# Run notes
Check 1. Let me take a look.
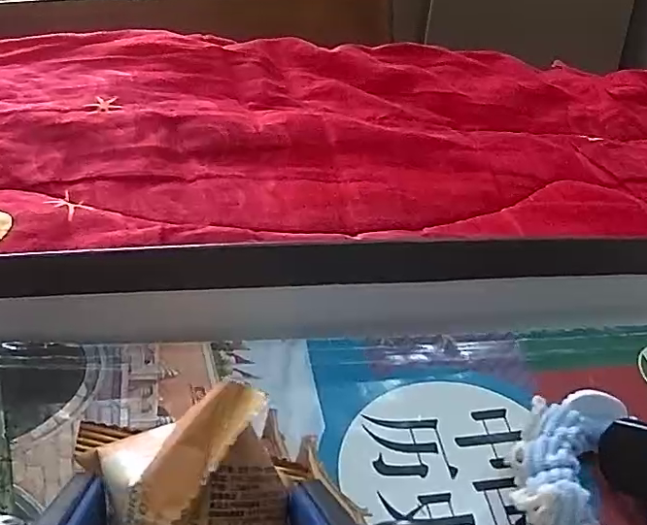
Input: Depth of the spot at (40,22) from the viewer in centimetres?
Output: Looks like 53.9 centimetres.
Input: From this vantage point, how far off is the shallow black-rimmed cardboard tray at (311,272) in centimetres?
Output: Approximately 22.1 centimetres.
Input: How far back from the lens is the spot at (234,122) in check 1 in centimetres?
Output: Around 34.6 centimetres.
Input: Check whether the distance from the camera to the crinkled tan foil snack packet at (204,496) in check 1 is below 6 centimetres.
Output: no
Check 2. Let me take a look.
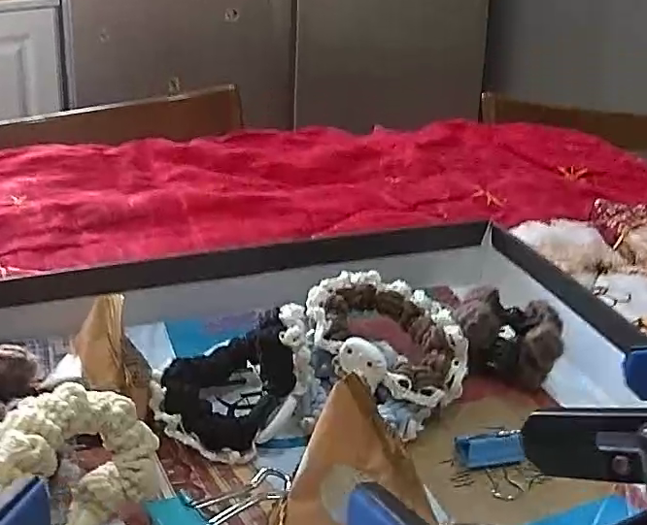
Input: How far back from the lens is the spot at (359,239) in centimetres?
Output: About 38.0 centimetres from the camera.
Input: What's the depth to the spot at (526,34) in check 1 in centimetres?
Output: About 135.8 centimetres from the camera.
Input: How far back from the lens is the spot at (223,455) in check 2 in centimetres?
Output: It's roughly 26.3 centimetres from the lens.
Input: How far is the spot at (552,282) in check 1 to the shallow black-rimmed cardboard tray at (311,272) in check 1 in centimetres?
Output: 8.8 centimetres or so.
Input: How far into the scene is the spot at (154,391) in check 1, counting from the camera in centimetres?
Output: Its depth is about 20.1 centimetres.
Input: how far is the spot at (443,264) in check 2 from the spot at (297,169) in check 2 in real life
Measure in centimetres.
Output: Just about 19.6 centimetres.
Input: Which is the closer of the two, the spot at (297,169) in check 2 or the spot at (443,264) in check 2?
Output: Pretty sure it's the spot at (443,264) in check 2.
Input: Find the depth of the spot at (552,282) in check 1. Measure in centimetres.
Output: Depth: 24.5 centimetres.
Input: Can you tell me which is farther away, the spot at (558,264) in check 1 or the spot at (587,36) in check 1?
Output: The spot at (587,36) in check 1 is more distant.
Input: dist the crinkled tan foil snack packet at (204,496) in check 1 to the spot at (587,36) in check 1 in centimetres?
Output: That's roughly 147.0 centimetres.
